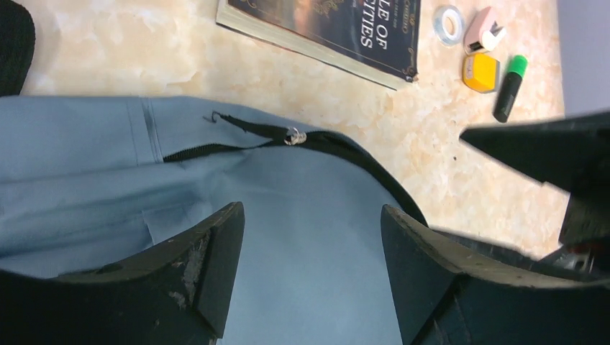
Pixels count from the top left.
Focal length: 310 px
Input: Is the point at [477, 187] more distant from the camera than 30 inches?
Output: nope
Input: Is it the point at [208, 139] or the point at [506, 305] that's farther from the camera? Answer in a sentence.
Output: From the camera's viewpoint, the farther of the point at [208, 139] and the point at [506, 305] is the point at [208, 139].
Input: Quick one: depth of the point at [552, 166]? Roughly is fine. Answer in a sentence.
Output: Looking through the camera, the point at [552, 166] is about 7 inches away.
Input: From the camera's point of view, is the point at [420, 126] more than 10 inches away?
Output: yep
